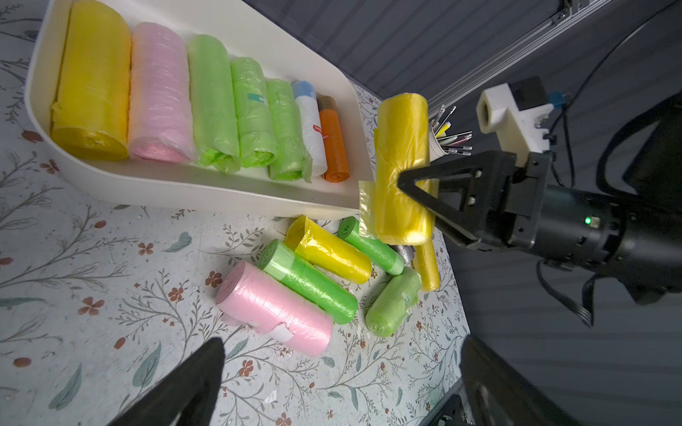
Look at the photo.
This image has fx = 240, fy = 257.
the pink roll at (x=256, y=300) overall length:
136 mm
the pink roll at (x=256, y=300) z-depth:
240 mm
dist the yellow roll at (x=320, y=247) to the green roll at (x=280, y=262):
62 mm
